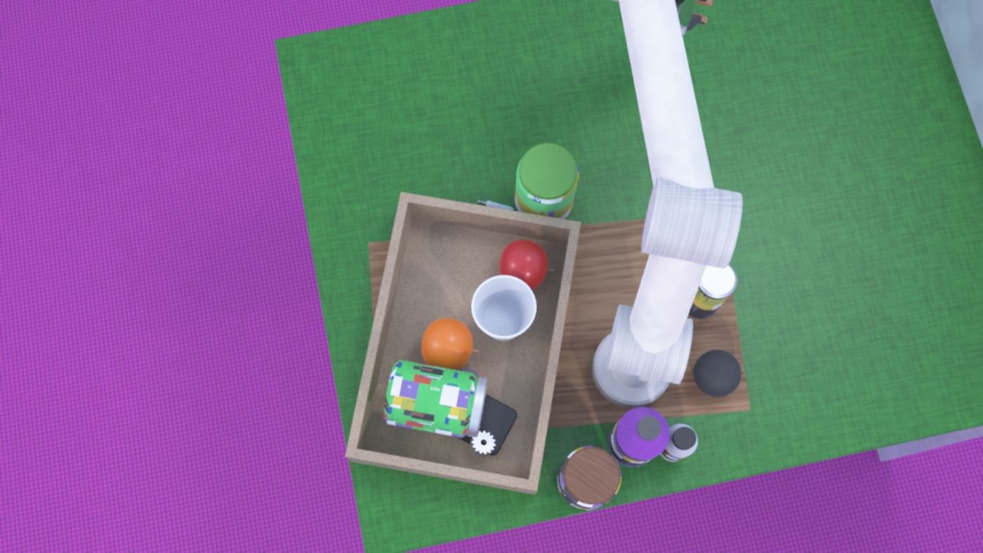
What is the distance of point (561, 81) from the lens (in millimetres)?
1640

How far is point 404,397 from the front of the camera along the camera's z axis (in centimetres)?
138.2

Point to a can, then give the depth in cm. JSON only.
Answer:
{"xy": [713, 291], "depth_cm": 141.5}

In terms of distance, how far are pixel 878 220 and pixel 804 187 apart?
0.387ft

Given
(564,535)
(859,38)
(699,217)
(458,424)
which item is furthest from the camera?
(564,535)

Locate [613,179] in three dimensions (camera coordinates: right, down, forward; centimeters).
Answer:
(18.4, -14.7, 159.9)

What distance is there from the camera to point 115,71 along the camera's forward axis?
8.222 feet

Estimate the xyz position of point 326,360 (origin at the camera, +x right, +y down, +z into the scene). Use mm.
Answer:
(-361, 184, 2327)

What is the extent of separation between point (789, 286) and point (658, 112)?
0.49 metres

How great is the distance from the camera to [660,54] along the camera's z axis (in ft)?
3.96

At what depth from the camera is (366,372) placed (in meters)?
1.45

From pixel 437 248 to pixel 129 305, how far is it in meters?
1.08

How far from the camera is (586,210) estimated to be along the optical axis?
1.59 meters

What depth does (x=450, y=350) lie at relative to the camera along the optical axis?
1.45 meters

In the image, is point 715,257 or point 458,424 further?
point 458,424

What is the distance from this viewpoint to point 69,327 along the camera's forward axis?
2.35 metres

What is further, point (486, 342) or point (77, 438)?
point (77, 438)

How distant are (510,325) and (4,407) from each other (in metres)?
1.34
